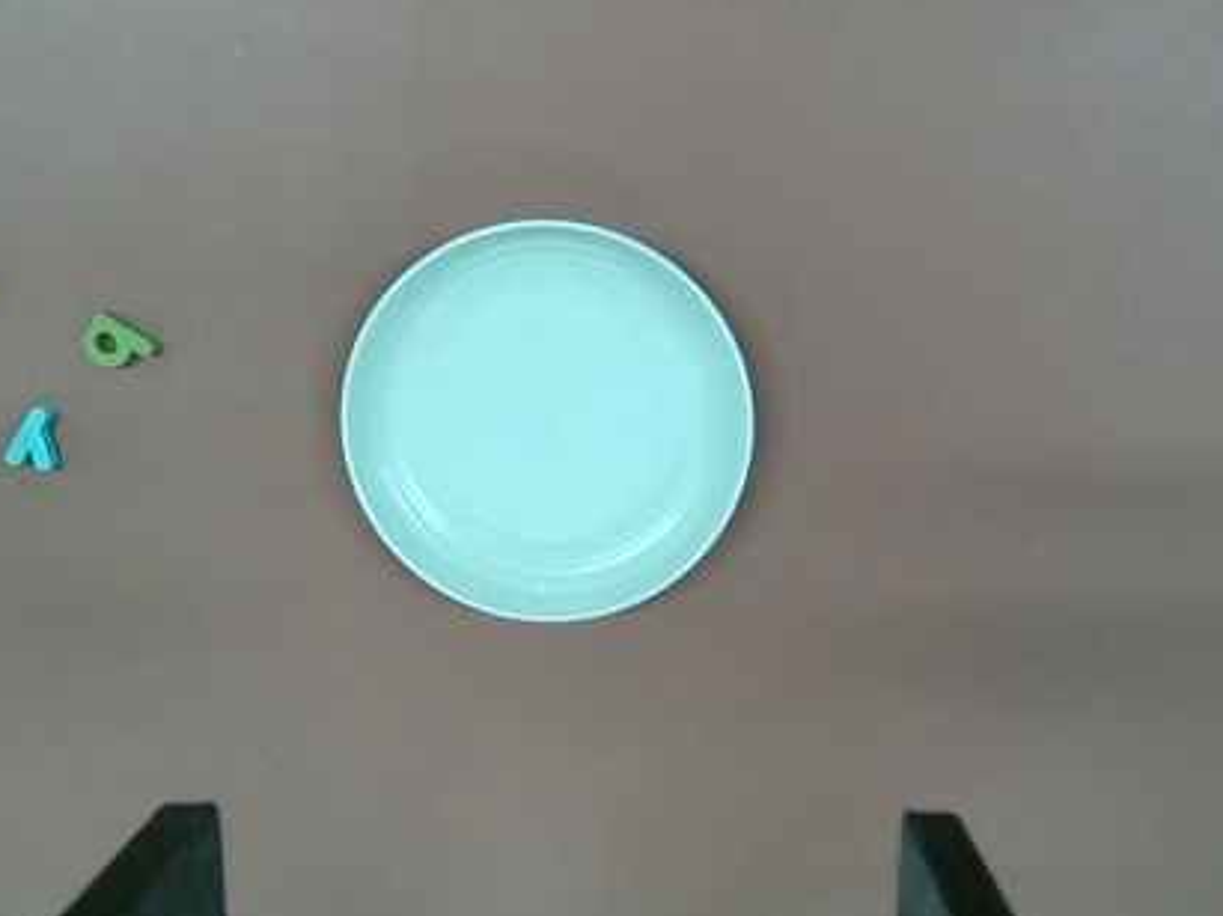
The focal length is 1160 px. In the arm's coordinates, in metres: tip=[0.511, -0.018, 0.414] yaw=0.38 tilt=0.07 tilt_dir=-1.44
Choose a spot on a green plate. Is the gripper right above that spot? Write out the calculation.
Green plate: pixel (546, 420)
Where the gripper would land: (631, 382)
Error right in the picture ≈ -0.042 m
Error up in the picture ≈ -0.019 m
Picture right, in the arm's axes = (cos(yaw), sin(yaw)) = (cos(0.38), sin(0.38)) = (0.929, 0.371)
Picture up, in the arm's axes = (-sin(yaw), cos(yaw)) = (-0.371, 0.929)
Move = error right × picture right + error up × picture up = -0.042 × (0.929, 0.371) + (-0.019) × (-0.371, 0.929) = (-0.032, -0.033) m
Target = tip + move = (0.511, -0.018) + (-0.032, -0.033) = (0.479, -0.051) m
Distance to move = √((-0.032)² + (-0.033)²) = 0.046 m
Lined up (within 0.02 m)? 0.046 ≥ 0.02, so no
